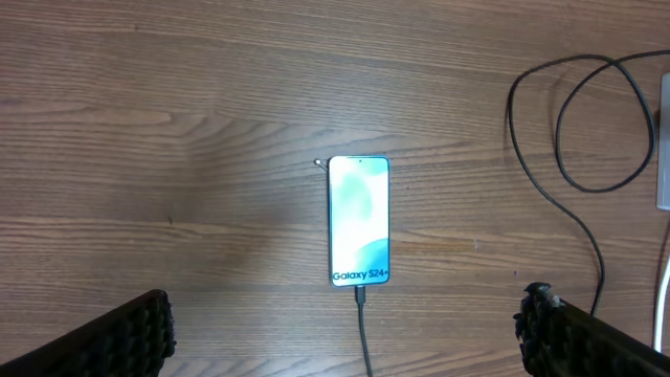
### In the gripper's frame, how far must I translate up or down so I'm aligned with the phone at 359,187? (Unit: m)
0.11 m down

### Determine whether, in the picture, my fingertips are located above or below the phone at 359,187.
Below

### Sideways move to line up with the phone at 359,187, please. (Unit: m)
0.03 m to the right

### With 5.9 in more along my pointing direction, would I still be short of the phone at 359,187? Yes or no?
Yes

